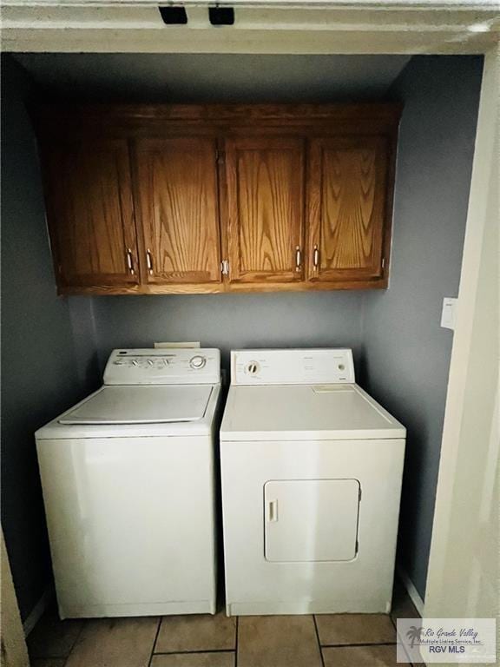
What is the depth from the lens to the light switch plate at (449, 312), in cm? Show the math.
Edge pixels: (450, 297), (446, 329)
True span across the line of sight ≈ 12.4 cm
Apparent span = √((450 − 446)² + (329 − 297)²) = 32 px
Focal length ≈ 310 px
Depth = focal length × true span / apparent span = 310 × 12.4 / 32 = 120.1 cm
